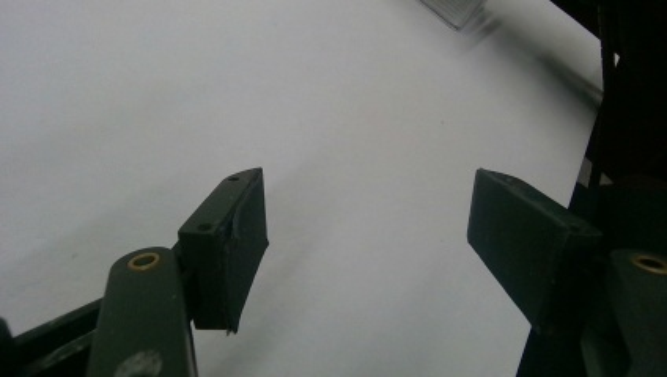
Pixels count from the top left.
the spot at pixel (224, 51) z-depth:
211 mm
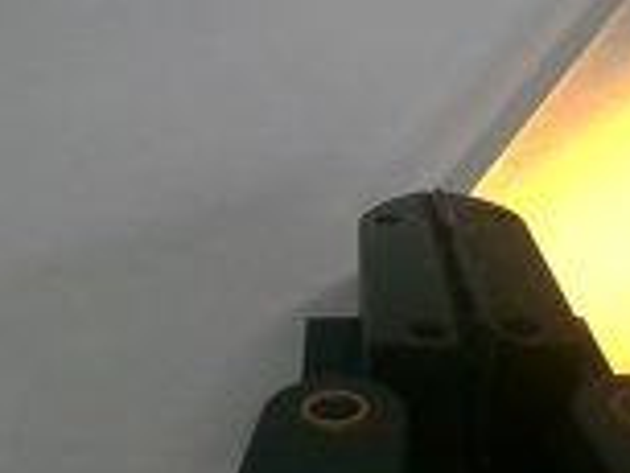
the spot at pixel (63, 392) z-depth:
104 mm
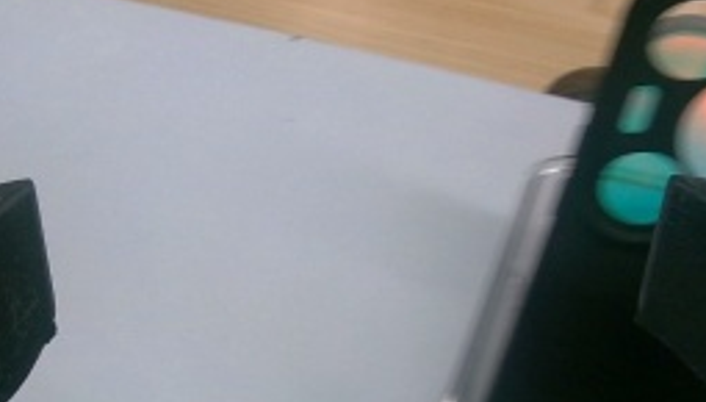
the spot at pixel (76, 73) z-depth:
343 mm
